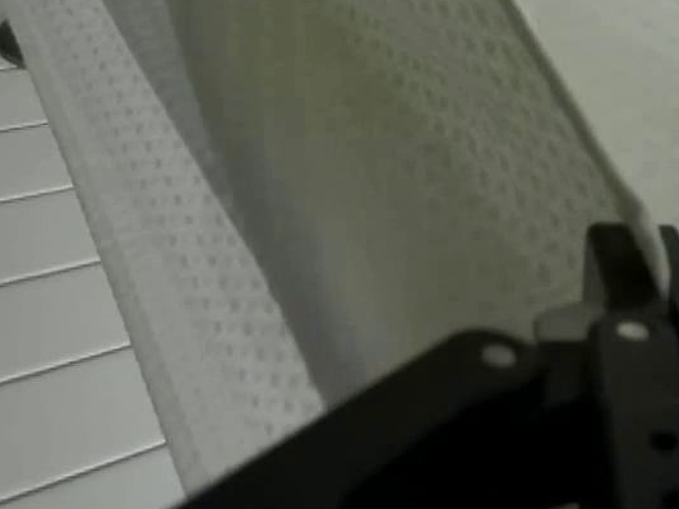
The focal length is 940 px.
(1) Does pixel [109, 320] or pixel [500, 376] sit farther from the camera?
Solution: pixel [109, 320]
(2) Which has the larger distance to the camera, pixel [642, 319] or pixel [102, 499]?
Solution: pixel [102, 499]
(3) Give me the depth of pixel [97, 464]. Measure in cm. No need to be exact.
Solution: 57
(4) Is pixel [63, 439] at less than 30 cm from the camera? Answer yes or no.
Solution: No
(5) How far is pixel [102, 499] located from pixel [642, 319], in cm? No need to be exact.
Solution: 48
